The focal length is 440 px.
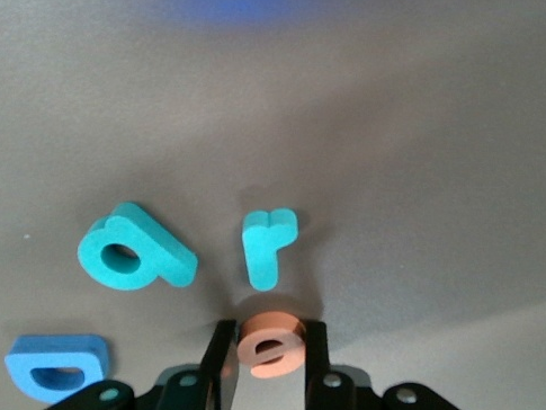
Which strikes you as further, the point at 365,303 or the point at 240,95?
the point at 365,303

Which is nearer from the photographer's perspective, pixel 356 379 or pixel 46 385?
pixel 356 379

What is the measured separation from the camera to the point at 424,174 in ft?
0.417

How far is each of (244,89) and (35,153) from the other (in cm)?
6.1

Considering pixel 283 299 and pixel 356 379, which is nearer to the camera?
pixel 356 379

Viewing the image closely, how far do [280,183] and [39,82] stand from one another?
0.223 ft

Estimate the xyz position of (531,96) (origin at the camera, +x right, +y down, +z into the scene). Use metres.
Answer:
(0.072, -0.030, 0.114)

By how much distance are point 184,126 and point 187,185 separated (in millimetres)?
18

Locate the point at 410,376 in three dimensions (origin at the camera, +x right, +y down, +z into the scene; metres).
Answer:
(0.056, 0.070, 0.176)

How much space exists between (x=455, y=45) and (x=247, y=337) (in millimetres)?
113

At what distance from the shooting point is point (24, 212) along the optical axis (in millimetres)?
133

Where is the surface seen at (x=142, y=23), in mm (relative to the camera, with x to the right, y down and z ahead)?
(-31, -44, 105)

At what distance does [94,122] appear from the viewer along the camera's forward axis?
0.118 metres

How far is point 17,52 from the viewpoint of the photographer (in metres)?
0.108

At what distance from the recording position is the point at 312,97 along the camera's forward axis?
11.5cm

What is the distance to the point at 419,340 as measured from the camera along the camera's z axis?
16.5 centimetres

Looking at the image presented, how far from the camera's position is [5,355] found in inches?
6.47

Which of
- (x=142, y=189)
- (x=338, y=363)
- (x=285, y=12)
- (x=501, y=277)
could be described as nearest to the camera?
(x=285, y=12)

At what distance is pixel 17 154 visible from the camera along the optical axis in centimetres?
12.3

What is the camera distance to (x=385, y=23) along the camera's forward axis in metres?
0.105

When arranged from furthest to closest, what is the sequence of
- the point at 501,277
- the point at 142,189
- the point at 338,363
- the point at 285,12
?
the point at 338,363
the point at 501,277
the point at 142,189
the point at 285,12

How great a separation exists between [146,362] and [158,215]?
0.219 ft

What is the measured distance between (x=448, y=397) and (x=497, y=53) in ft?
0.475
